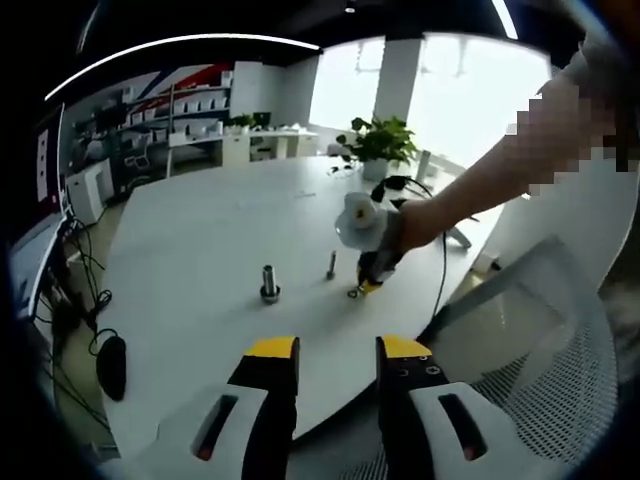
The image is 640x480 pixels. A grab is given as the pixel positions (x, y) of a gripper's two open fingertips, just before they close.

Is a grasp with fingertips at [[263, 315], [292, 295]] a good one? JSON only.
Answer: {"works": false, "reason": "misses"}

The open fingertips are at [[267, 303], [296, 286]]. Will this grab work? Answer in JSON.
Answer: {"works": false, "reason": "misses"}

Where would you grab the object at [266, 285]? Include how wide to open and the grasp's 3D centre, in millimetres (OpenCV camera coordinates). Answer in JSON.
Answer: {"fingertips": [[254, 284], [283, 286]], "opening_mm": 48, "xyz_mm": [-104, 66, 323]}

